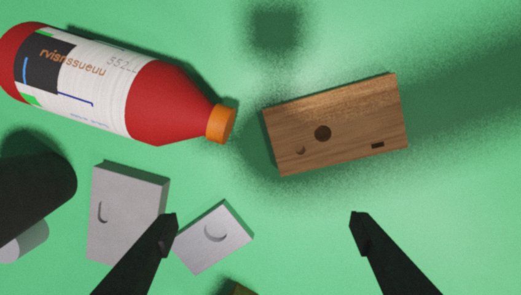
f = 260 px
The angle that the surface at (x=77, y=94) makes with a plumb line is 84 deg.
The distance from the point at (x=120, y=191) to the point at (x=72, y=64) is 4.7 inches.
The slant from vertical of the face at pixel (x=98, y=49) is 31 deg.
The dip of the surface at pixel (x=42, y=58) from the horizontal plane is 21 deg.
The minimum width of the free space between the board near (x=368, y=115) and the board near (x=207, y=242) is 2.4 inches.
